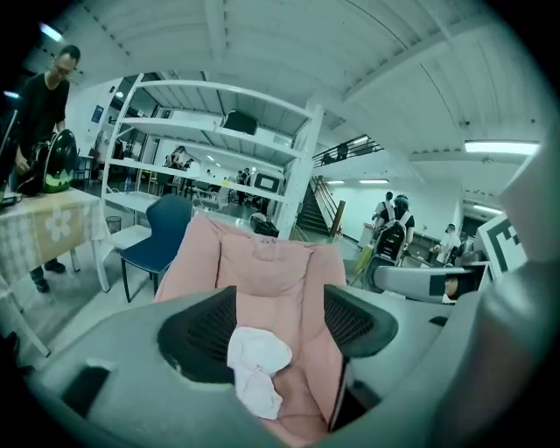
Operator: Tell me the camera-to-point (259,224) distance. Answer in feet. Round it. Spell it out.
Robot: four feet
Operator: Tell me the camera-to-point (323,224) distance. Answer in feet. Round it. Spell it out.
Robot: fourteen feet
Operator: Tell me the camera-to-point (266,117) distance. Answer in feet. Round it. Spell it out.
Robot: four feet
